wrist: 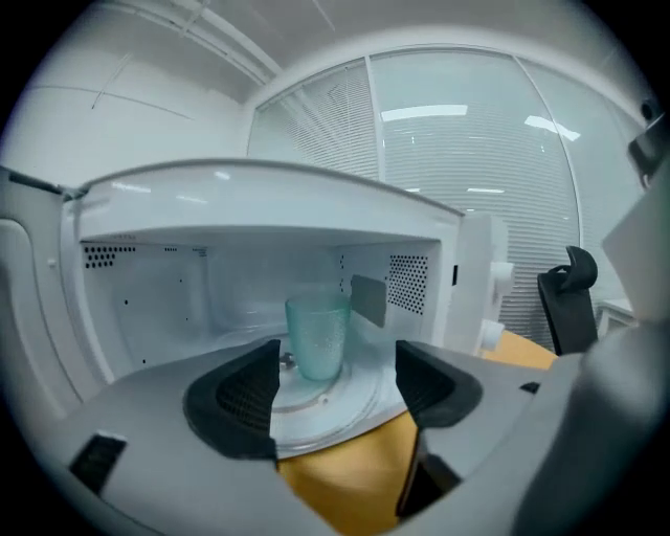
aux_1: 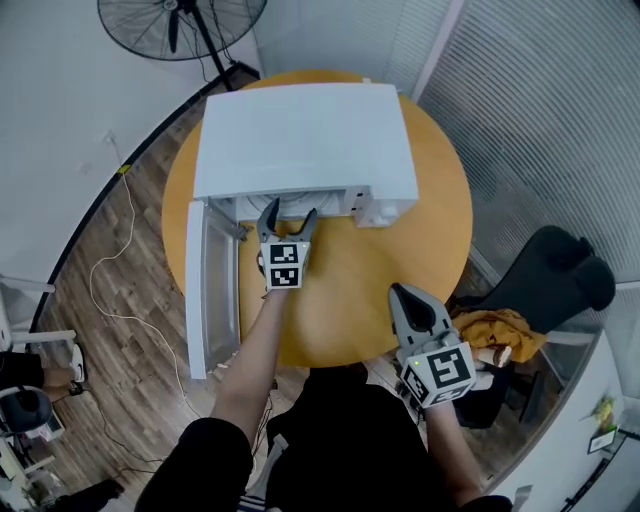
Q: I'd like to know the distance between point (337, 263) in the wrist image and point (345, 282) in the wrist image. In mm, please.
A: They're about 54 mm apart.
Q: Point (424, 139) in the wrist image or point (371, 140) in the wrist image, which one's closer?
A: Point (424, 139) in the wrist image is closer.
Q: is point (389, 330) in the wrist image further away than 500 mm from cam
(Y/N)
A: N
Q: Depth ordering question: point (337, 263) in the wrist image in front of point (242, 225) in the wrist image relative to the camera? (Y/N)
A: N
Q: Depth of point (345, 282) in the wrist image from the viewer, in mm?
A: It's roughly 335 mm from the lens.
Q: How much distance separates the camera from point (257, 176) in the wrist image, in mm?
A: I'd say 67 mm.
